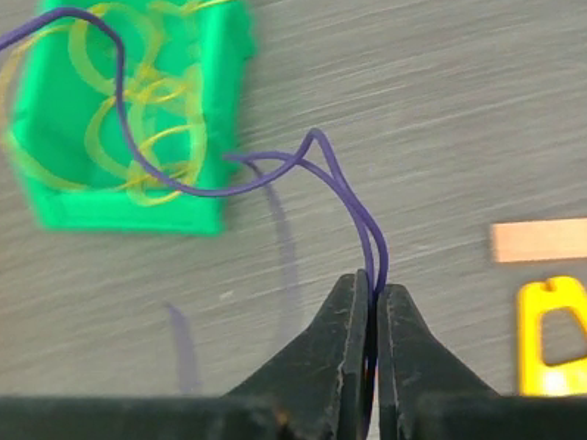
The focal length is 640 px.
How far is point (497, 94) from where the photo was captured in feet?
1.423

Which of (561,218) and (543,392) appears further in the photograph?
(561,218)

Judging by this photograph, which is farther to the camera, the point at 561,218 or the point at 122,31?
the point at 122,31

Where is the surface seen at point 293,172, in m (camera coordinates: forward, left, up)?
(0.447, -0.002, 0.033)

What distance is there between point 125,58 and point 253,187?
0.476 ft

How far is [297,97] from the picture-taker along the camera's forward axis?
463 mm

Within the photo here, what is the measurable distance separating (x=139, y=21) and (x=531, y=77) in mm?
288

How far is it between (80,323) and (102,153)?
0.119 meters

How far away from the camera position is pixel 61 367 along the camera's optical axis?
1.448ft

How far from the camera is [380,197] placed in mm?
430

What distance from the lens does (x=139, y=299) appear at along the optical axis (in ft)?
1.456

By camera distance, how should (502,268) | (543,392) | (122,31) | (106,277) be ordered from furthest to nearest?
(122,31) → (106,277) → (502,268) → (543,392)

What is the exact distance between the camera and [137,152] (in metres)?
0.455

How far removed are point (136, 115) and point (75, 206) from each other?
8.3 centimetres

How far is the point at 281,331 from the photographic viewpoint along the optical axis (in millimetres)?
417

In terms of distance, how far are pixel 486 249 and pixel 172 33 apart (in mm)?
280

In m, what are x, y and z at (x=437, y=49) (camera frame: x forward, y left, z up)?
(0.453, -0.105, 0.124)

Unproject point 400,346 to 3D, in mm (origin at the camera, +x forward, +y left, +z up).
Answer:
(98, -17, -20)

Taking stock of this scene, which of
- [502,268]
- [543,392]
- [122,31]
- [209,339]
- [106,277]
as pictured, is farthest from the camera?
[122,31]

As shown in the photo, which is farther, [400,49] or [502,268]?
[400,49]

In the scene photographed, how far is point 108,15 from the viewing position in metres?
0.475

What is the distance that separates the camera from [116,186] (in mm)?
458

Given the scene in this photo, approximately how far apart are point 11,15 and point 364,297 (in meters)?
0.501
